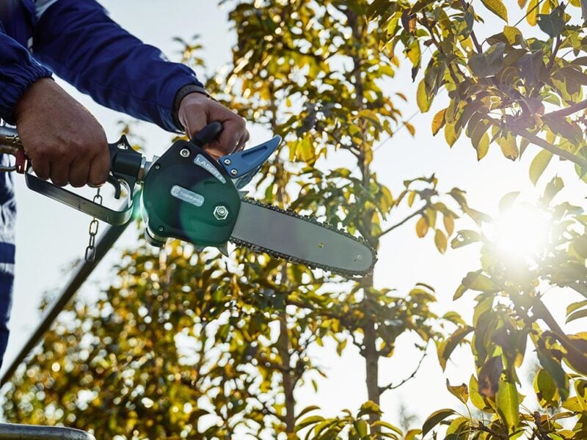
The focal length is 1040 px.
### Find the depth of the hanging metal chain at (93, 232). In metres, please. Roughly is fine.
1.3 metres

### What's the physical length of the hanging metal chain at (93, 232)? In metres, please. Roughly is fine.
0.1 metres

